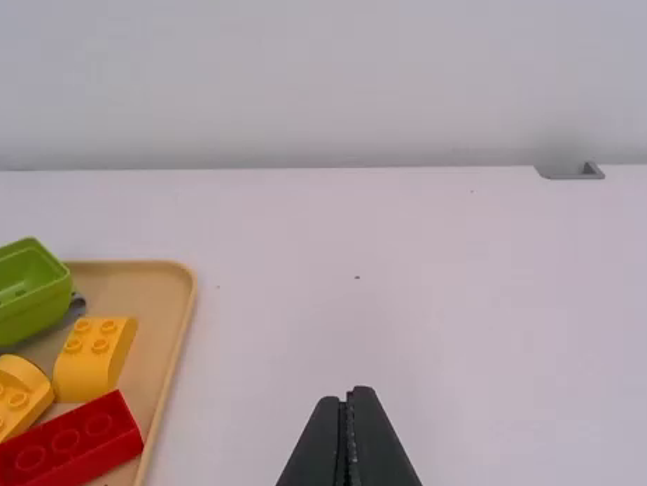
From this vantage point, how far off is the long red block at pixel (x=66, y=450)?
[A] 7.1 cm
[B] 27.6 cm
[C] 14.0 cm
Answer:
[B]
how much behind the yellow block at pixel (x=88, y=362) is the wooden-coloured tray at pixel (x=158, y=317)
[A] 3.1 cm
[B] 5.9 cm
Answer:
[B]
If you measured from the camera, would the point at (x=392, y=412) or the point at (x=59, y=461) be closer?
[A] the point at (x=59, y=461)
[B] the point at (x=392, y=412)
Answer:
[A]
Kindly provide the distance between the point at (x=156, y=77) and the long red block at pixel (x=66, y=450).
[A] 66.3 cm
[B] 37.6 cm
[C] 12.1 cm
[D] 21.4 cm
Answer:
[B]
distance camera the point at (x=142, y=371)
[A] 34.6 cm
[B] 4.6 cm
[C] 17.6 cm
[D] 9.0 cm
Answer:
[A]
